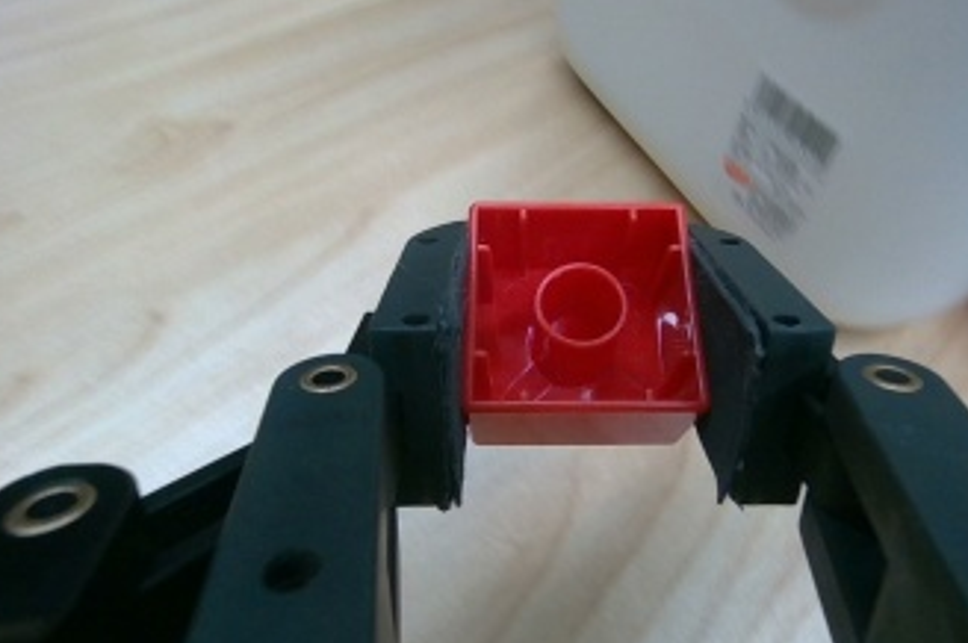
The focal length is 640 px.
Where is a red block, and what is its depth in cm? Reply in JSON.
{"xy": [582, 364], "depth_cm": 9.7}
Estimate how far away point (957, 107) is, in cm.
11.4
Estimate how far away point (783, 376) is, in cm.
8.0
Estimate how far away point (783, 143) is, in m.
0.147
